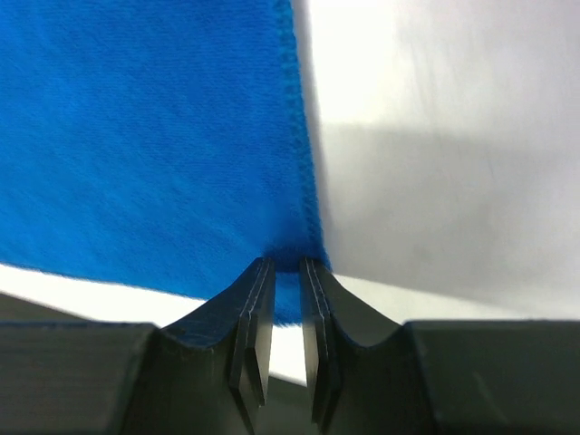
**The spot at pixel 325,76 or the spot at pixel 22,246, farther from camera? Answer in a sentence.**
It would be the spot at pixel 22,246.

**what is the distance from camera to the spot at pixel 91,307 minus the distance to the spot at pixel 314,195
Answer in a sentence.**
The spot at pixel 91,307 is 10.5 centimetres farther back.

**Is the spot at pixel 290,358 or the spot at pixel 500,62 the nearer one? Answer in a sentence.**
The nearer one is the spot at pixel 500,62.

